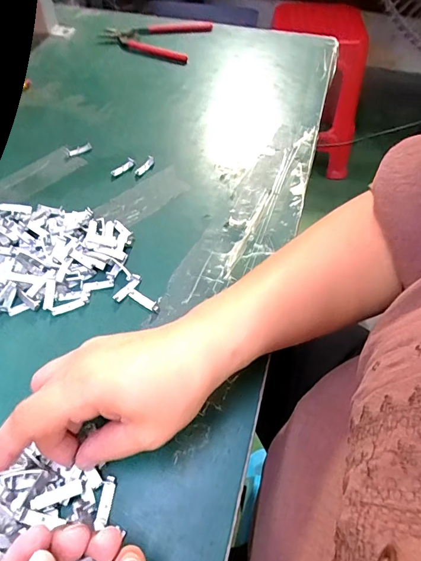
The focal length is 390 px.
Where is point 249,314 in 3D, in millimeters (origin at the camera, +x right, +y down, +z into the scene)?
(23, 20, 227)

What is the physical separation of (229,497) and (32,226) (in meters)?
0.28

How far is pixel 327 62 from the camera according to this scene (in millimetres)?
532

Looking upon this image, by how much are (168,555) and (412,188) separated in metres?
0.27

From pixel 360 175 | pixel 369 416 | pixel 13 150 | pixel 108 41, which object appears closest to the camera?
pixel 369 416

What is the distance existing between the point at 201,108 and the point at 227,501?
1.379 feet

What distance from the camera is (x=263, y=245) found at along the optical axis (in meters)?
0.35

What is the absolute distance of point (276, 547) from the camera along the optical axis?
0.25 metres

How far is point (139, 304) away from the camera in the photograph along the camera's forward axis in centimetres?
31.6

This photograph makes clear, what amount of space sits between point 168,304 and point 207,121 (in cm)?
25.0

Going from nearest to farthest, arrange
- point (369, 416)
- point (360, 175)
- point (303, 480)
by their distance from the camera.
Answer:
point (369, 416), point (303, 480), point (360, 175)

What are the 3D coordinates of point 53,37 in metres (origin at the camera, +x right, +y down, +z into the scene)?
(-0.233, -0.360, 0.570)

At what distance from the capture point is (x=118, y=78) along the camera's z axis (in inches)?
20.53

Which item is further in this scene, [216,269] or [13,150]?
[13,150]

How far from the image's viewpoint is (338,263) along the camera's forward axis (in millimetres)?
259

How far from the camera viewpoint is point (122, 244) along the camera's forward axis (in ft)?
1.13

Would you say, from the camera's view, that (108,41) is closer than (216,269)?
No

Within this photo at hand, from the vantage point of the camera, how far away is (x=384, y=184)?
0.26 m

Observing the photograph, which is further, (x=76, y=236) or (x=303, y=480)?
(x=76, y=236)

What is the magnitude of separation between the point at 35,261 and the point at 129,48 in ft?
1.29

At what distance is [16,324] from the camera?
0.31 metres

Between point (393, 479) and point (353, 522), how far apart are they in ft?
0.09

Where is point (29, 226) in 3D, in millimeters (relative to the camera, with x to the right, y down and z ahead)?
(-166, -49, 353)
